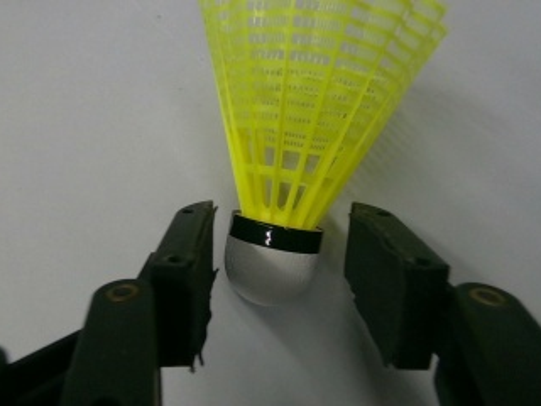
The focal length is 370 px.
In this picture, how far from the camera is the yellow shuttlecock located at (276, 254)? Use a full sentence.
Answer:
The range from the camera to the yellow shuttlecock located at (276, 254) is 82 mm.
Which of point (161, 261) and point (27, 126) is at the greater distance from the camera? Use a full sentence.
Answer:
From the camera's viewpoint, the farther of point (161, 261) and point (27, 126) is point (27, 126).
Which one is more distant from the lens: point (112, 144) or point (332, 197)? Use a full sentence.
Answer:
Of the pair point (112, 144) and point (332, 197), the one farther out is point (112, 144).
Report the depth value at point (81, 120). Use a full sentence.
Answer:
The range from the camera to point (81, 120) is 140 mm.
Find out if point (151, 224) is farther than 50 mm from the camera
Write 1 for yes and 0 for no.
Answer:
1
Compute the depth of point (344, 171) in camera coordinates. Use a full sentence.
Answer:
Point (344, 171) has a depth from the camera of 85 mm.
